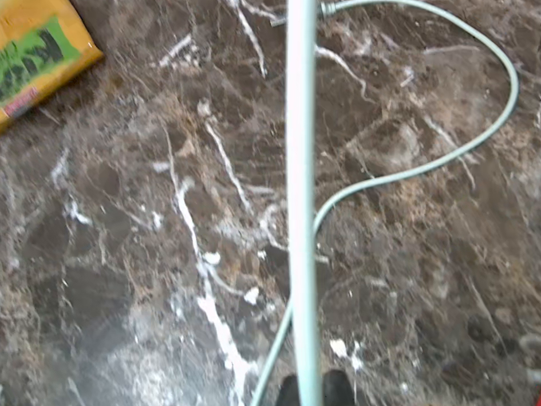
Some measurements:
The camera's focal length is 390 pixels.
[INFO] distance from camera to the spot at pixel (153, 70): 0.352 m
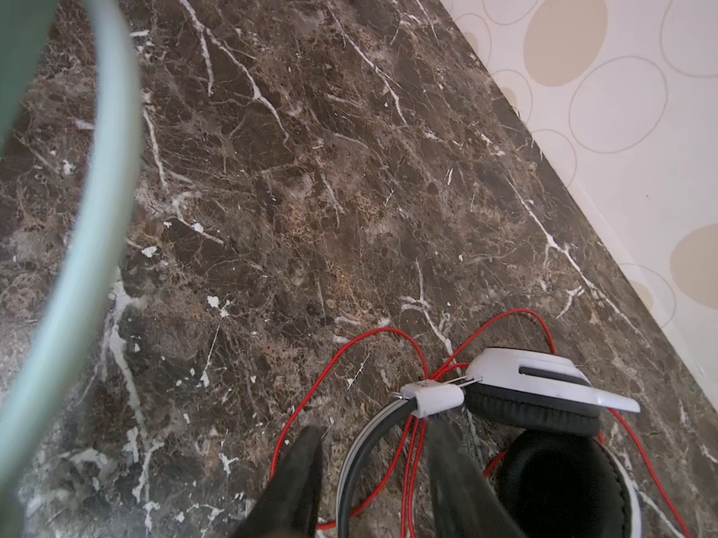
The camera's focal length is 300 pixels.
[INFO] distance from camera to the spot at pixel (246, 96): 0.328 m
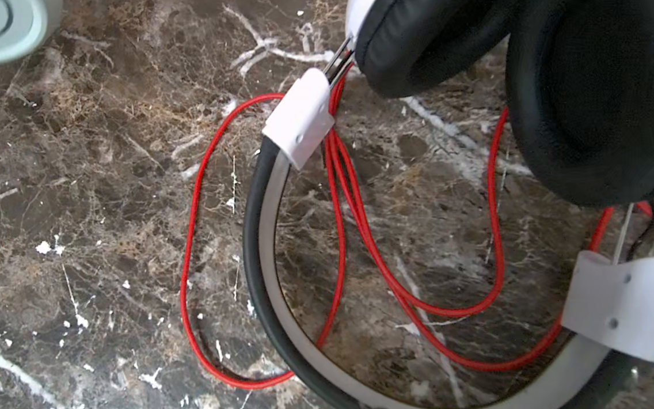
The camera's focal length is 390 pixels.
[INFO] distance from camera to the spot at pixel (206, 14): 0.265 m
